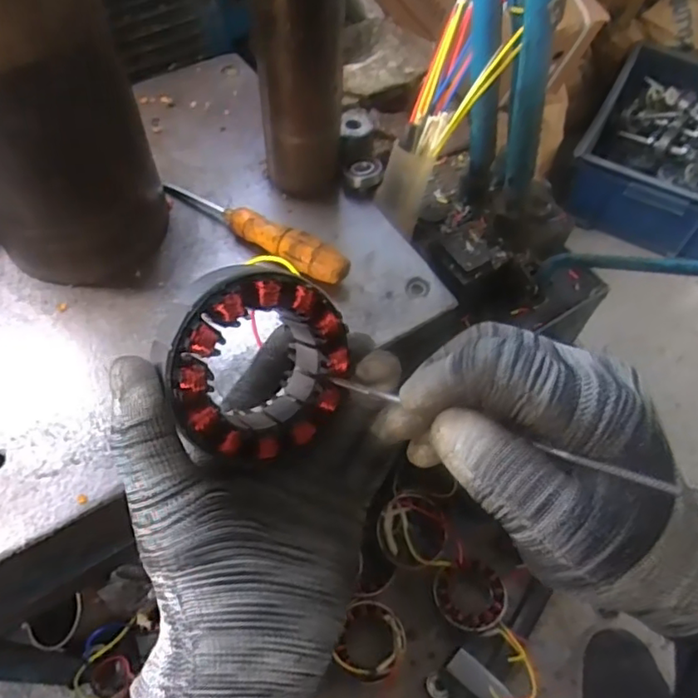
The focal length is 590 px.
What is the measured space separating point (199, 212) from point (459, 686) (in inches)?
24.28

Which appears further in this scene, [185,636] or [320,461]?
[320,461]

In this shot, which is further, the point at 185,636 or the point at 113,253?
the point at 113,253

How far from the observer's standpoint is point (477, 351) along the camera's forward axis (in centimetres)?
21.7

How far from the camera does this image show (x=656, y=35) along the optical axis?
113.2 centimetres

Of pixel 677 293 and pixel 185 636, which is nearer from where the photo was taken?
pixel 185 636

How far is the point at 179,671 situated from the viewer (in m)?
0.219

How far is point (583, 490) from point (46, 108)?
1.098 ft

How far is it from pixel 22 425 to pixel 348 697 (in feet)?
1.715

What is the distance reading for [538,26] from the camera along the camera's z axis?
0.444 metres

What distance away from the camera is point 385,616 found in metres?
0.713

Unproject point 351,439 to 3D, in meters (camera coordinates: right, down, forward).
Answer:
(0.001, 0.045, 0.289)

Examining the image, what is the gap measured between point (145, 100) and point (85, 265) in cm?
21.5

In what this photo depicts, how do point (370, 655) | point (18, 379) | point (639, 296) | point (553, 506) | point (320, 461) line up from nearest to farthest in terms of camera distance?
point (553, 506) → point (320, 461) → point (18, 379) → point (370, 655) → point (639, 296)

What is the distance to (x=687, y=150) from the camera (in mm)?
1031

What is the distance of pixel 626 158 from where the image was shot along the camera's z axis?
1.083 meters

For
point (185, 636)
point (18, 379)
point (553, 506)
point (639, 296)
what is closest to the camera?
point (553, 506)

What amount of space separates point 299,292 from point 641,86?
110.6cm

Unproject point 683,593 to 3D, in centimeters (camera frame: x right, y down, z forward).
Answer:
(12.6, 9.2, 22.1)

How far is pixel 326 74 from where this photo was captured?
1.406 ft

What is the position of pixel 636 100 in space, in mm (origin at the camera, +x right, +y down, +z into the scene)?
(523, -452, 1070)

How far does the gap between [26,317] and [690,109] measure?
111.7cm

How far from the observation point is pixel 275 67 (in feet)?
1.380
